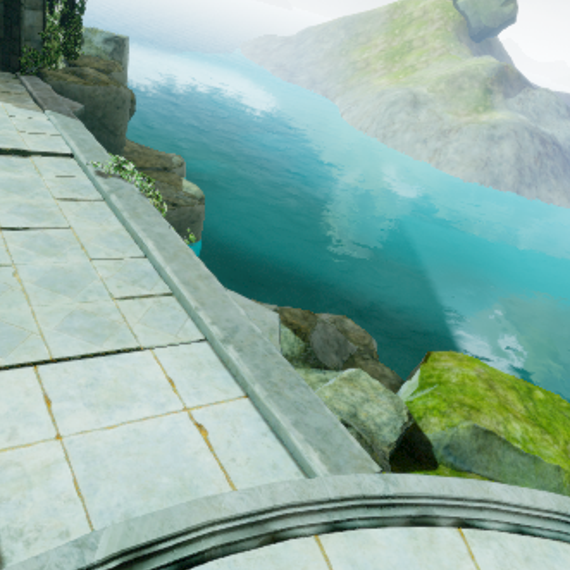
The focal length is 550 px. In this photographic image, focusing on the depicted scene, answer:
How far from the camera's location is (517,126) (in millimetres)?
43596

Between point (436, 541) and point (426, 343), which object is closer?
point (436, 541)

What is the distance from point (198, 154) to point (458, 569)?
4721 cm

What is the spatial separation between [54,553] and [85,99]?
13.7 m

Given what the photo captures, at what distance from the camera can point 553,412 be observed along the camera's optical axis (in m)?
11.7

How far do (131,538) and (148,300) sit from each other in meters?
3.63

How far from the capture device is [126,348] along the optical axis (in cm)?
625

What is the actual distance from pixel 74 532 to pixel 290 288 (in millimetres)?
32071

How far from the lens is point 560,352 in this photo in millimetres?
33655

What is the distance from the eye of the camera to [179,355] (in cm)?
650

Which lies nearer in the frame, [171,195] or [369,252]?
[171,195]

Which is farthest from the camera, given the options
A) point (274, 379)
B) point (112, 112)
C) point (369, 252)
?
point (369, 252)

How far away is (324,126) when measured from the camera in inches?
2099

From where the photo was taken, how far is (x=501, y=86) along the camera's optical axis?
159 ft

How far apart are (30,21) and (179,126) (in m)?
42.6

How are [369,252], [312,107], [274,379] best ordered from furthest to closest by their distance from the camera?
[312,107]
[369,252]
[274,379]

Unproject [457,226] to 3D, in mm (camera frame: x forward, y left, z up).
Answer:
(38865, -11829, 4146)

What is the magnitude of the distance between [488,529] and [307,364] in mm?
7278

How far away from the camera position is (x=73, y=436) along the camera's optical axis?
16.6 ft

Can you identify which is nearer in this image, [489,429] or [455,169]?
[489,429]

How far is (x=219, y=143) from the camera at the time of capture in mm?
50809

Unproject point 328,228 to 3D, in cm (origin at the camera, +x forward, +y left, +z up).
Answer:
(3874, -292, 406)

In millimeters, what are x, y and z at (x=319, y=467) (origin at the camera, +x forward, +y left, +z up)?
(5322, -310, -1717)
